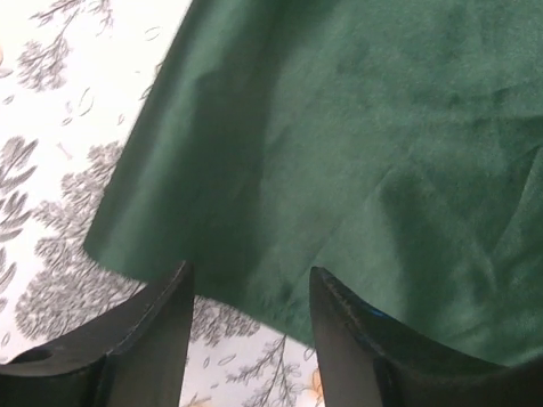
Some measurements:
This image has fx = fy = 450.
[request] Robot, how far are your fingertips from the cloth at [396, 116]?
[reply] About 88 mm straight-line.
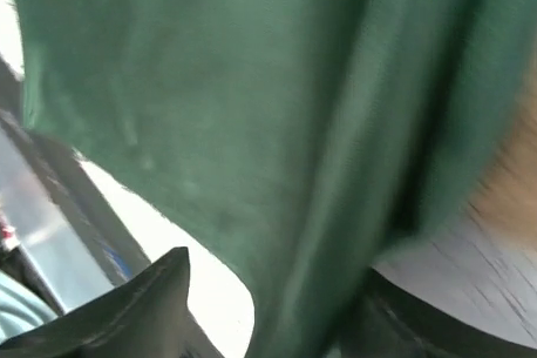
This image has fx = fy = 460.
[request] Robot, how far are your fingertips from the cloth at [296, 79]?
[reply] About 59 mm straight-line.
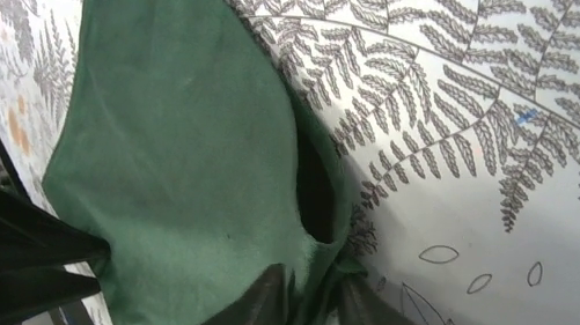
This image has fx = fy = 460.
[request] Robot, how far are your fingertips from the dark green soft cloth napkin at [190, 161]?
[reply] About 93 mm straight-line.
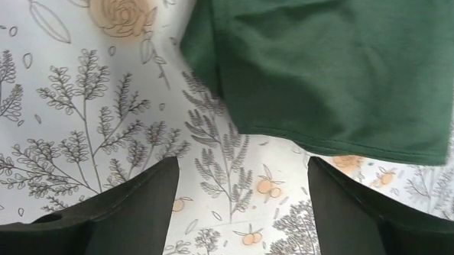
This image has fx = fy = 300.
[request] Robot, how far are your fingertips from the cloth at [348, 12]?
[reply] About 94 mm straight-line.
